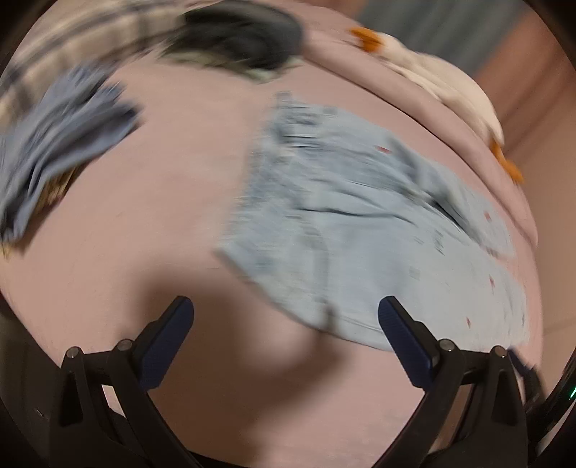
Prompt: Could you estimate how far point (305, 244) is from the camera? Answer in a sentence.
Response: Point (305, 244) appears at a camera distance of 183 mm.

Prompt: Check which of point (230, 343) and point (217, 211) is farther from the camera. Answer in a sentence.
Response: In terms of distance to the camera, between point (230, 343) and point (217, 211) the larger belongs to point (217, 211).

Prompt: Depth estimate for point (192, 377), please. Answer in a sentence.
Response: From where the picture was taken, point (192, 377) is about 111 mm away.

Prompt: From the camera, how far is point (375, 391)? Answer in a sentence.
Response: The camera sees point (375, 391) at a depth of 139 mm.

